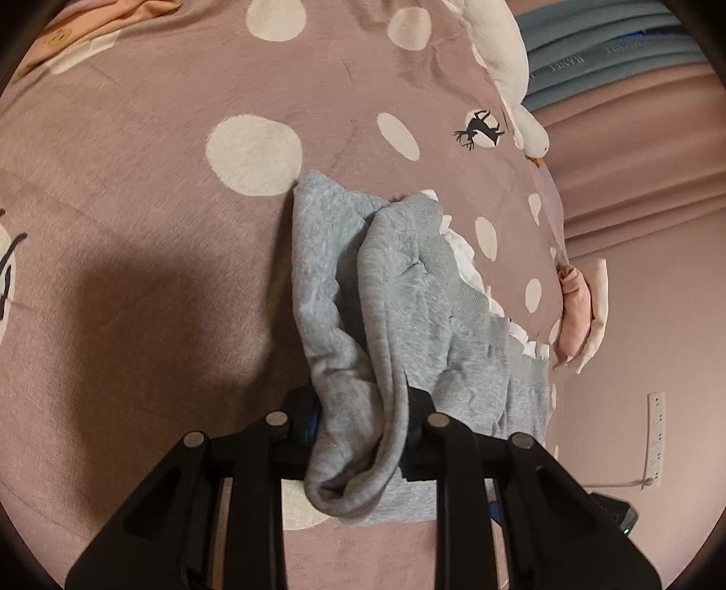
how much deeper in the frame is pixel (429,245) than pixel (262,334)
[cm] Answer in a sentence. The gap is 7.9 centimetres.
